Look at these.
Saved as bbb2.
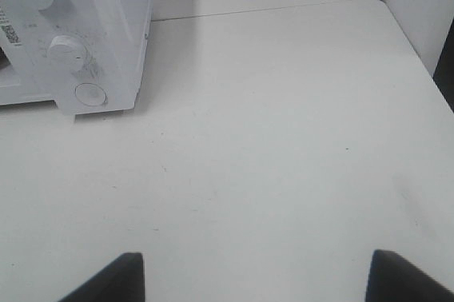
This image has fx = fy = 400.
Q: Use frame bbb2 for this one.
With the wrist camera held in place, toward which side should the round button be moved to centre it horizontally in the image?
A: right
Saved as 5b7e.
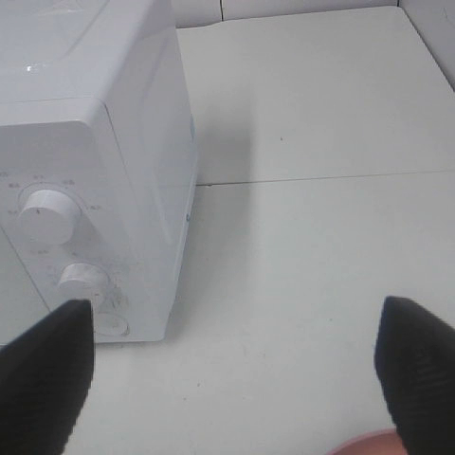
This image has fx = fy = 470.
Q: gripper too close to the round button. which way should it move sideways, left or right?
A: right
